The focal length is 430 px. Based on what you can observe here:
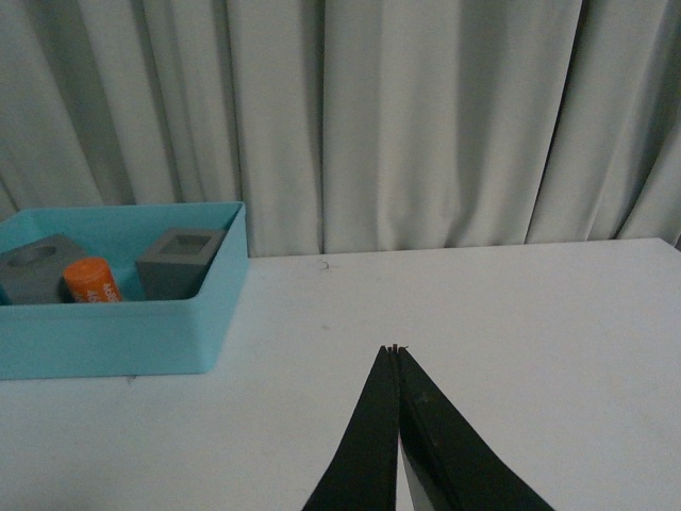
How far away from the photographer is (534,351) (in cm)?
47.2

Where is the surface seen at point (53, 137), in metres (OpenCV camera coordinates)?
(-0.372, -0.159, 0.543)

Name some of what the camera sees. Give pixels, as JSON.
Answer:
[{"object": "box", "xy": [108, 335]}]

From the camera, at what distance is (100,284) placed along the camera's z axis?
18.75 inches

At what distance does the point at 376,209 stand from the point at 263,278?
0.191 meters

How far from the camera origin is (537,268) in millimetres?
614

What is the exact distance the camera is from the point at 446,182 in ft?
1.995

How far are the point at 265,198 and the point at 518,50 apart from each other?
370 millimetres

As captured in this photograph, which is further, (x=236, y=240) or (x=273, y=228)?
(x=273, y=228)

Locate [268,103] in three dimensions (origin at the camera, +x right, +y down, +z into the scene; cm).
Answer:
(-8.9, -19.3, 51.9)

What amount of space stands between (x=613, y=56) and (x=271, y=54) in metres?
0.409

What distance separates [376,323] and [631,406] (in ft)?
0.892

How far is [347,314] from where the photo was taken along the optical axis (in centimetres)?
53.7

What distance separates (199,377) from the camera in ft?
1.474

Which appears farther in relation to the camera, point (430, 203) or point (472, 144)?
point (430, 203)

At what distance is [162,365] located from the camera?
0.439m

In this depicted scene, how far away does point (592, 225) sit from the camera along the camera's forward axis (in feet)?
2.138
